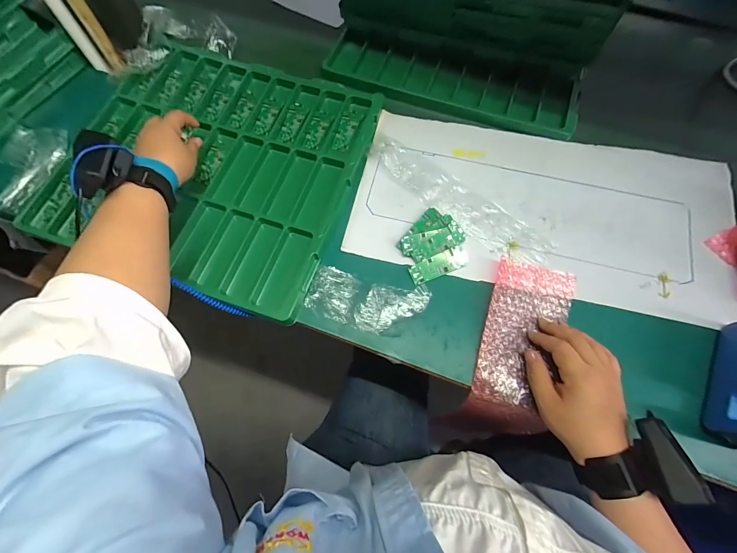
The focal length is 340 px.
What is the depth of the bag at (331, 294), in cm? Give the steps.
Edge pixels: (309, 287), (353, 305)
Actual span ≈ 5.9 cm
Apparent span = √((353 - 309)² + (305 - 287)²) = 48 px
Distance from the camera = focal length · actual span / apparent span = 340 · 5.9 / 48 = 41.8 cm
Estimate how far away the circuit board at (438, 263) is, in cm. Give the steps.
Edge pixels: (410, 276), (466, 253)
Actual span ≈ 7.8 cm
Apparent span = √((466 - 410)² + (276 - 253)²) = 61 px
Distance from the camera = focal length · actual span / apparent span = 340 · 7.8 / 61 = 43.5 cm
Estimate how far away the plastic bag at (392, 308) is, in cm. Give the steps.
Edge pixels: (355, 307), (425, 309)
Actual span ≈ 8.6 cm
Apparent span = √((425 - 355)² + (309 - 307)²) = 70 px
Distance from the camera = focal length · actual span / apparent span = 340 · 8.6 / 70 = 41.8 cm
